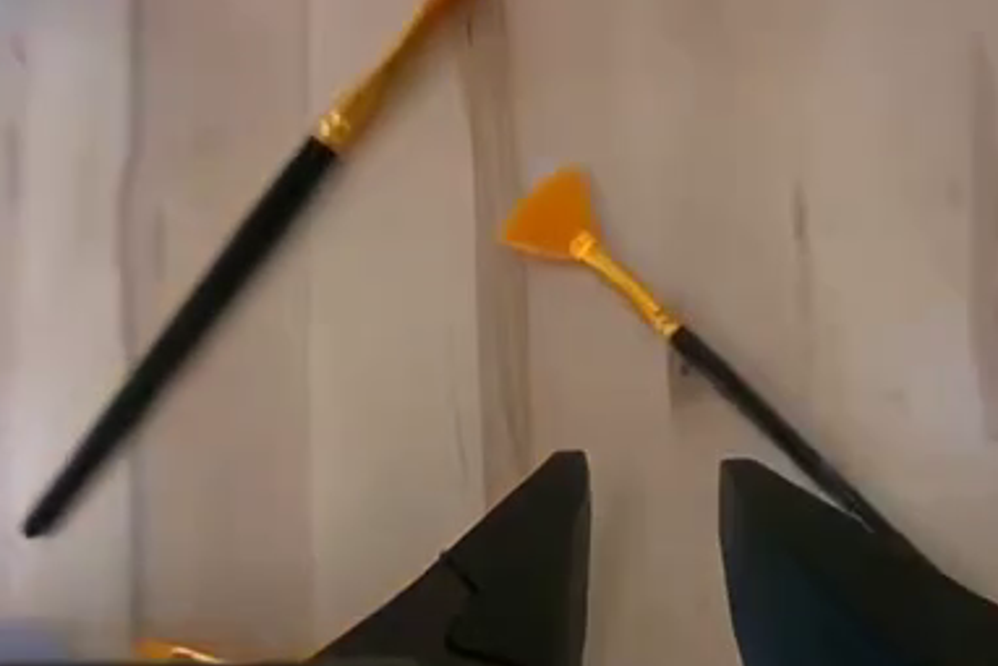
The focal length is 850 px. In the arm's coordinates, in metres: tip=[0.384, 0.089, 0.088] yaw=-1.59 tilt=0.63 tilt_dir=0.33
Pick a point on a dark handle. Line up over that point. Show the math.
Dark handle: pixel (270, 218)
Going straight down, the gripper lands at: (713, 514)
Error right in the image ≈ -0.106 m
Error up in the image ≈ 0.074 m
Image right, in the arm's axes = (cos(yaw), sin(yaw)) = (cos(-1.59), sin(-1.59)) = (-0.019, -1.000)
Image up, in the arm's axes = (-sin(yaw), cos(yaw)) = (1.000, -0.019)
Move = error right × image right + error up × image up = -0.106 × (-0.019, -1.000) + 0.074 × (1.000, -0.019) = (0.076, 0.105) m
Target = tip + move = (0.384, 0.089) + (0.076, 0.105) = (0.460, 0.194) m
Length of the move = √(0.076² + 0.105²) = 0.130 m
Lined up before the move (within 0.02 m)? 0.130 ≥ 0.02, so no
